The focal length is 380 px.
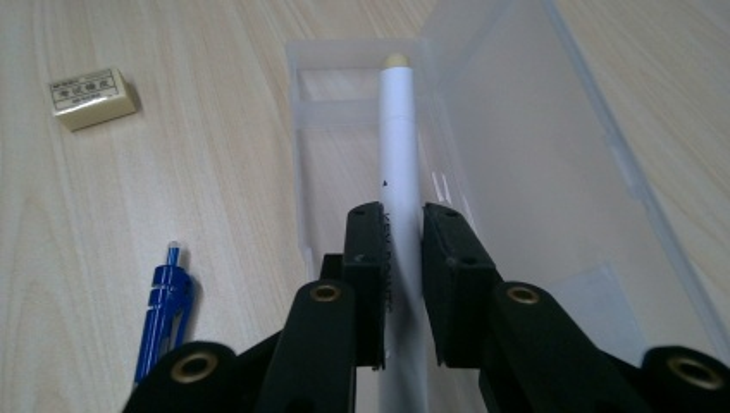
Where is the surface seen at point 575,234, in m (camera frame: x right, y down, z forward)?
(0.066, 0.009, 0.117)

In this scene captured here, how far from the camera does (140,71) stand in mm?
203

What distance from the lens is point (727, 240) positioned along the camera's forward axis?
19.5 centimetres

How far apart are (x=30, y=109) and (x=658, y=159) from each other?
1.112 ft

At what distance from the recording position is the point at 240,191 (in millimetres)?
179

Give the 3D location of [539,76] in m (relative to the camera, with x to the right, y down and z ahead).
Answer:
(0.061, -0.045, 0.130)

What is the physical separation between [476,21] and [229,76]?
0.433 feet

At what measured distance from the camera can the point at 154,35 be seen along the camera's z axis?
0.215 m

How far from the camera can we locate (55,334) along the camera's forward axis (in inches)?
5.73

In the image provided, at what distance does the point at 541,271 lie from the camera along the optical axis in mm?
131

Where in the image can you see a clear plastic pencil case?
(532, 172)

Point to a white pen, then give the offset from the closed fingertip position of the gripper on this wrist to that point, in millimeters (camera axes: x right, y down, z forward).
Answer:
(396,147), offset (-1, -21, -18)

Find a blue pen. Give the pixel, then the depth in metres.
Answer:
[162,310], 0.144 metres

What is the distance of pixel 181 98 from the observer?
0.650 ft

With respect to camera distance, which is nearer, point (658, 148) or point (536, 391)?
point (536, 391)

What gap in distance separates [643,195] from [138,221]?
0.189 meters

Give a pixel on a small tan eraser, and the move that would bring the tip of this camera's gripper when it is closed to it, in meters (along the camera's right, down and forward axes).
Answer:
[92, 97], offset (-0.140, -0.059, 0.066)

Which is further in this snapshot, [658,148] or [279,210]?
[658,148]

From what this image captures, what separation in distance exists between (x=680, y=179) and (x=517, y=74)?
14.3 centimetres

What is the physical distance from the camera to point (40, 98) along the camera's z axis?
0.189 meters

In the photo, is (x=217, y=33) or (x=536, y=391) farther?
(x=217, y=33)
